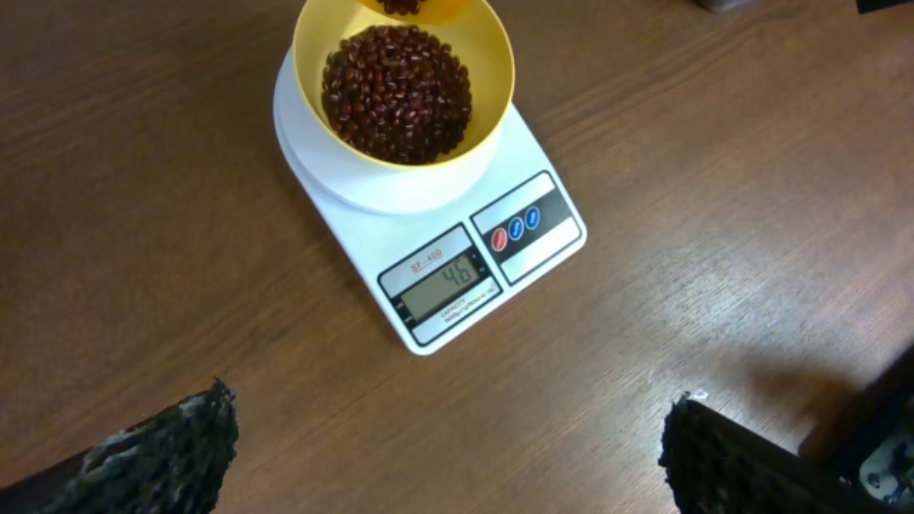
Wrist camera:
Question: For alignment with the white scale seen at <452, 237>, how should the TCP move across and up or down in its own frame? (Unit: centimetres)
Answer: Left by 0.4 centimetres, then down by 5.1 centimetres.

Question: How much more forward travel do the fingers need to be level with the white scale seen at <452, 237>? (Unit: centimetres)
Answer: 21.2 centimetres.

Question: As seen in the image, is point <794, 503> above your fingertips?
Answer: No.

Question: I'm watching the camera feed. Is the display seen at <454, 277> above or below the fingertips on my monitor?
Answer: Above.

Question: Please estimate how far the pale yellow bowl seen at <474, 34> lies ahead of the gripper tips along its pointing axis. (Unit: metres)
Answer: 0.240 metres.

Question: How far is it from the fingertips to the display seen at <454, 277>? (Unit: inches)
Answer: 8.4 inches.

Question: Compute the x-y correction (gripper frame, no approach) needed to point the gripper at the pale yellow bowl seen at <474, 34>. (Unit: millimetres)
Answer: Right by 10 millimetres, then up by 70 millimetres.

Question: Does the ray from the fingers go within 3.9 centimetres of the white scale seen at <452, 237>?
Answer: No.

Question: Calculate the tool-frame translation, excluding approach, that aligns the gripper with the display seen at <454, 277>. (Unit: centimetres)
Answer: Left by 0.2 centimetres, then down by 7.5 centimetres.

